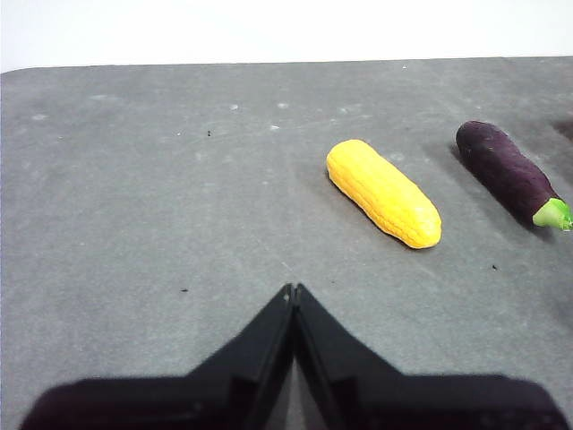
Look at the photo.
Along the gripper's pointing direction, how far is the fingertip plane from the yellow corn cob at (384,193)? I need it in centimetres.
18.6 centimetres

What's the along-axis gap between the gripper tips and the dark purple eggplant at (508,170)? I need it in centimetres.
22.5 centimetres

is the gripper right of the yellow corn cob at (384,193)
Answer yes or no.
no

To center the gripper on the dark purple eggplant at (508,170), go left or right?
right

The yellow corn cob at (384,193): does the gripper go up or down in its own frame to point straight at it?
down

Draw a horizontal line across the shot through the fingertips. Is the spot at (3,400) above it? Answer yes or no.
no

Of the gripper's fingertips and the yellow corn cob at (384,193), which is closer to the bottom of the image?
the gripper's fingertips

